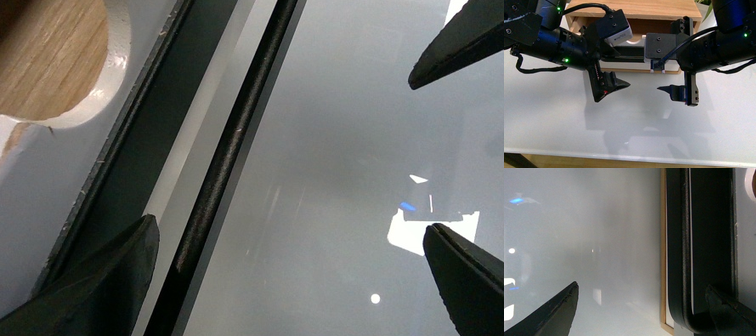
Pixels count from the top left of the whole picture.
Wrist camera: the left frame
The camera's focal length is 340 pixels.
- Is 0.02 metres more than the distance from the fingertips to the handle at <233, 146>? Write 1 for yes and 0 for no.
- 0
